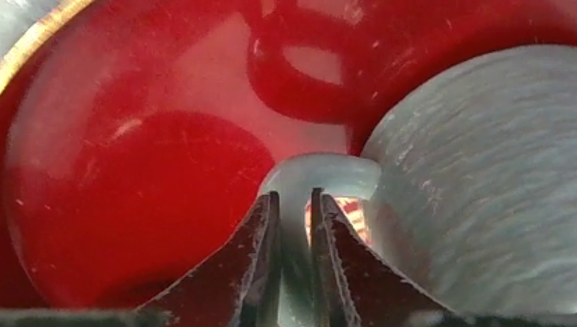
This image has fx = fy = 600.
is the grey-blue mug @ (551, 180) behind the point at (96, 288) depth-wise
No

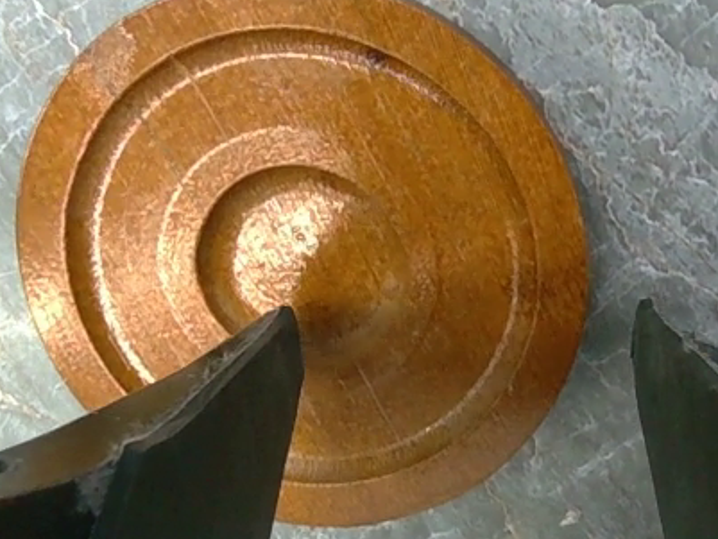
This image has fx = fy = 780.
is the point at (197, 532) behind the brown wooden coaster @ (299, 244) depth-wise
No

